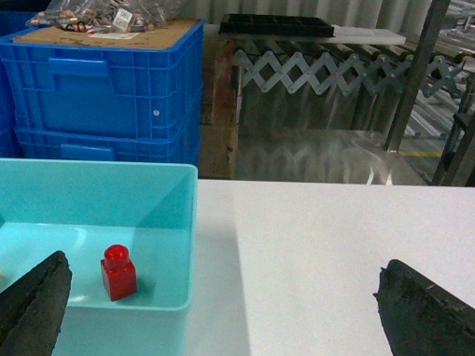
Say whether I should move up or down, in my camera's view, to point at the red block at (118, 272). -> Down.
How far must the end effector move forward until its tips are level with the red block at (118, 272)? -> 218 millimeters.
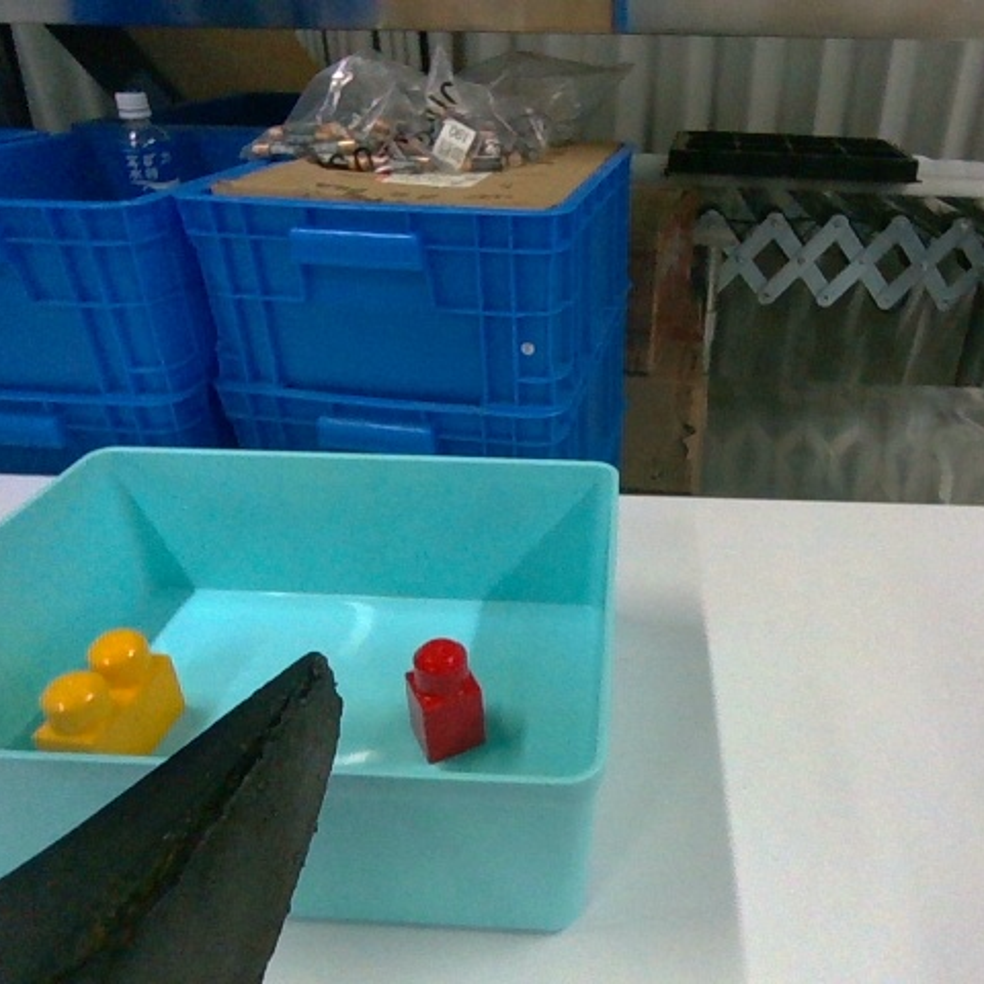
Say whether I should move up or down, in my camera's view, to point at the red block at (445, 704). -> Down.
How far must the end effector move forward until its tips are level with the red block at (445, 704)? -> 216 millimeters.
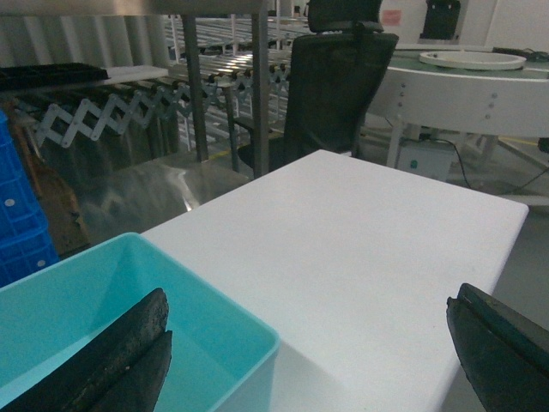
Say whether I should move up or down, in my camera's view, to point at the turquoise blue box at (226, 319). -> Down.
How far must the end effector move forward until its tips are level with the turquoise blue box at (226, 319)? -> 147 millimeters.
